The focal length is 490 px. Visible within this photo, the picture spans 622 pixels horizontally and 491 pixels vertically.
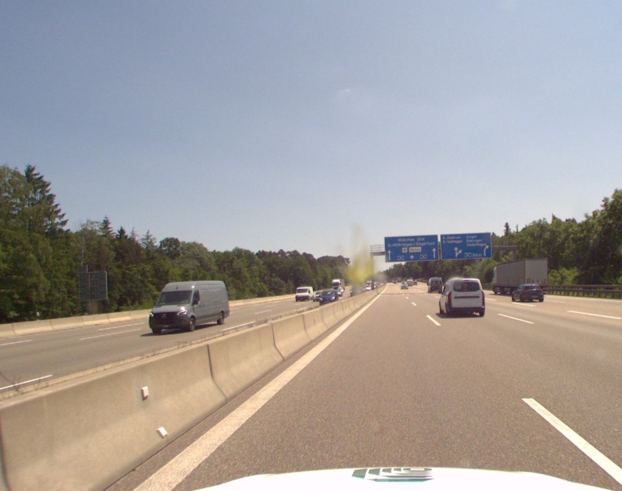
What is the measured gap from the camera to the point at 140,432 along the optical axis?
4.66 meters

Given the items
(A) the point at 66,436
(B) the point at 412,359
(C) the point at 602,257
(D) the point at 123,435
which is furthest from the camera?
(C) the point at 602,257

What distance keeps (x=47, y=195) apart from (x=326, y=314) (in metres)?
71.9

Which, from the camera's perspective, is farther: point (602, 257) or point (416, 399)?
point (602, 257)

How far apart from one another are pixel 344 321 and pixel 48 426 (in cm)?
1734

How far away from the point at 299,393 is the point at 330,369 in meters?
2.05

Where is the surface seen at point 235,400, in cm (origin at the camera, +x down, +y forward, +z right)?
(207, 670, -96)

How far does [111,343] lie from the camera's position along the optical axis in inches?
855

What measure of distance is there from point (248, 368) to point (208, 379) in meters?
1.60

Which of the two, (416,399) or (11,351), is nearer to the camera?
(416,399)

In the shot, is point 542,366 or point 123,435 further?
point 542,366

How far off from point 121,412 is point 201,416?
4.50 ft

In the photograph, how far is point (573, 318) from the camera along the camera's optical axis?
59.8 ft

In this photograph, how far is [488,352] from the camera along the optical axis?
33.2ft

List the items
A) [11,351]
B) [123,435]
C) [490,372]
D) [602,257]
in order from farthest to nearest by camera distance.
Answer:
[602,257] > [11,351] > [490,372] > [123,435]

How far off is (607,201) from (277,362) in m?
57.6

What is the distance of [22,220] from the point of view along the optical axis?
66.9 m

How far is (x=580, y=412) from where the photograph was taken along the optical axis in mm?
5086

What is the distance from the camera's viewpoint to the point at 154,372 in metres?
5.27

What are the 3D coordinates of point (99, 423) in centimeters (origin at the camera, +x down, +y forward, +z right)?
(145, 424, -169)

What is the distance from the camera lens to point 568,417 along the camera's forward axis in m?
4.99

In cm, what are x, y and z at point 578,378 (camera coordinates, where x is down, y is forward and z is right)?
(203, 693, 417)

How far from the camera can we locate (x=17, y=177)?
6696cm
